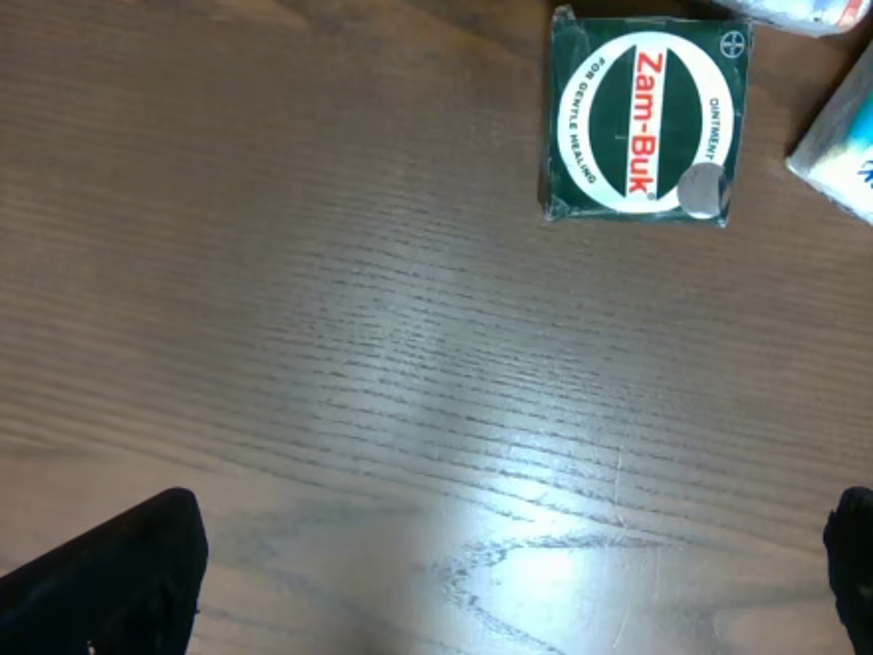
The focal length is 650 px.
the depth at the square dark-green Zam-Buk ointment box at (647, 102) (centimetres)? I'd say 20.0 cm.
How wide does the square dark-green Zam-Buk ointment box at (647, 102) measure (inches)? I'd put it at 2.3 in.
